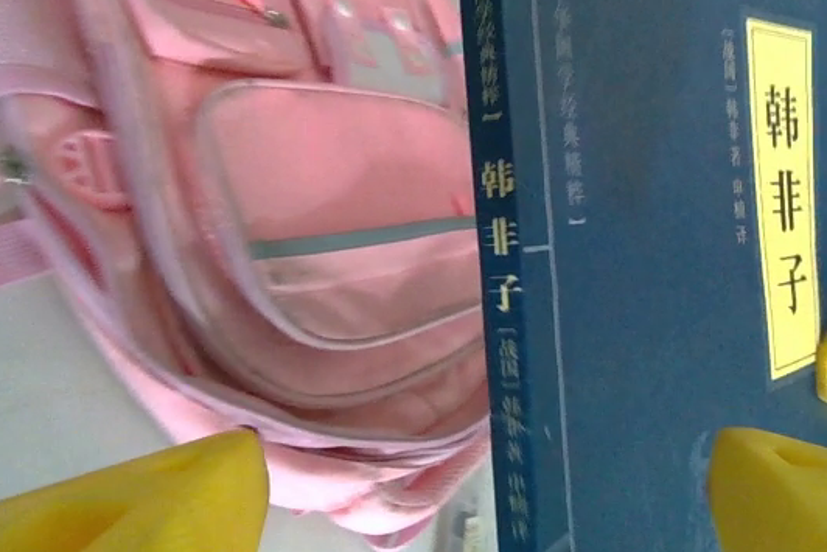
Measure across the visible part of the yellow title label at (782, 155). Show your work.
Actual size ≈ 9.1 cm
Edges: (779, 24), (787, 374)
Size in the image = √((787 - 779)² + (374 - 24)²) = 350 px
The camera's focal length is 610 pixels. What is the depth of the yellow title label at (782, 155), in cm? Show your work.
Depth = focal length · actual size / size in the image = 610 · 9.1 / 350 = 15.9 cm
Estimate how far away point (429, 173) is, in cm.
40.4
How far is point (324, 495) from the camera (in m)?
0.295
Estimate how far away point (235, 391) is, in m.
0.267
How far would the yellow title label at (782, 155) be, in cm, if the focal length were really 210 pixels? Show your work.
Depth = focal length · actual size / size in the image = 210 · 9.1 / 350 = 5.5 cm
